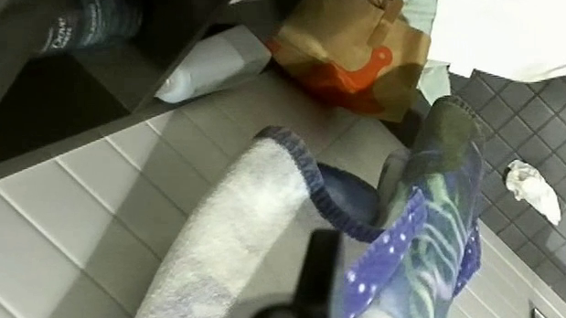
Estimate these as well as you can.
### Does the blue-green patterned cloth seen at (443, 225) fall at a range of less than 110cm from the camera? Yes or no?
yes

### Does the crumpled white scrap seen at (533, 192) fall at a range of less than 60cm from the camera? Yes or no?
no

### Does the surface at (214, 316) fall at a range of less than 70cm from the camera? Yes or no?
yes

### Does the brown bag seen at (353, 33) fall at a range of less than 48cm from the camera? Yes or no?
no

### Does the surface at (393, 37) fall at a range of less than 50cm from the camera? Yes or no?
no

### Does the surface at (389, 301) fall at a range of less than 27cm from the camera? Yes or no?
no

